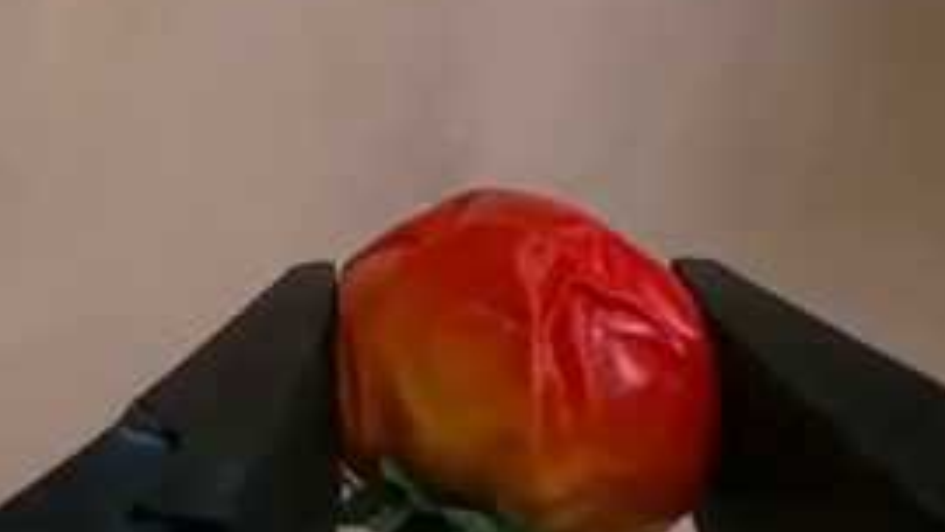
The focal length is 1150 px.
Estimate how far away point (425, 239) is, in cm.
9.5
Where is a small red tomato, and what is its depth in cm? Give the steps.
Pixel: (530, 383)
Opposite edges: (345, 280), (681, 513)
Size in the image = √((681 - 345)² + (513 - 280)²) = 409 px
Actual size ≈ 3.2 cm
Distance from the camera = focal length × actual size / size in the image = 1150 × 3.2 / 409 = 9.0 cm
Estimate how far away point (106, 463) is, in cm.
6.8
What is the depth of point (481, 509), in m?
0.09
